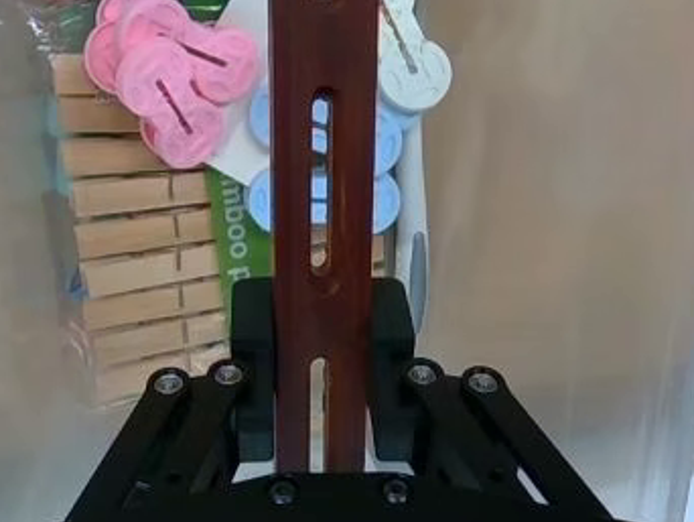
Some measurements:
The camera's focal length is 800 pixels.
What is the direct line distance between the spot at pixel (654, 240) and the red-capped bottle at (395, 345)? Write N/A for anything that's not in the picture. N/A
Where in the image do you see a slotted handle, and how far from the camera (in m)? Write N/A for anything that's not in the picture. (319, 37), 0.150 metres
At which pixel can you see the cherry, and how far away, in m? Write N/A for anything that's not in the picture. N/A
